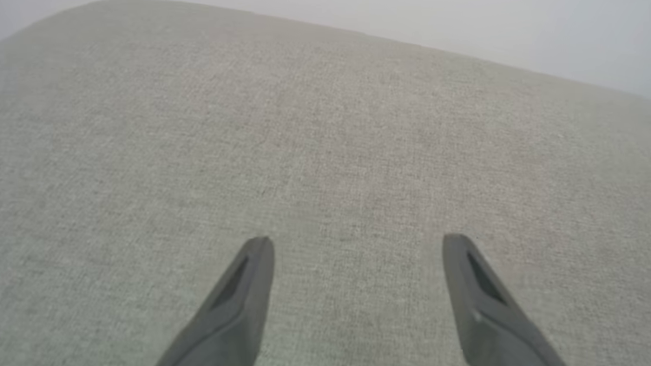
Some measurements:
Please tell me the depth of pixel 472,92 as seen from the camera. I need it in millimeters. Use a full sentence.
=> Measured from the camera, pixel 472,92 is 321 mm away.
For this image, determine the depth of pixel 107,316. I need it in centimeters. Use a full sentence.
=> Measured from the camera, pixel 107,316 is 17.5 cm away.
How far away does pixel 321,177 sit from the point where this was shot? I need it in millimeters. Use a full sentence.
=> Measured from the camera, pixel 321,177 is 240 mm away.
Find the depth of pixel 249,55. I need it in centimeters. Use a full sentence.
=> Along the camera's viewing axis, pixel 249,55 is 34.8 cm out.
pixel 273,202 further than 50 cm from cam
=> No.
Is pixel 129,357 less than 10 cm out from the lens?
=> No.
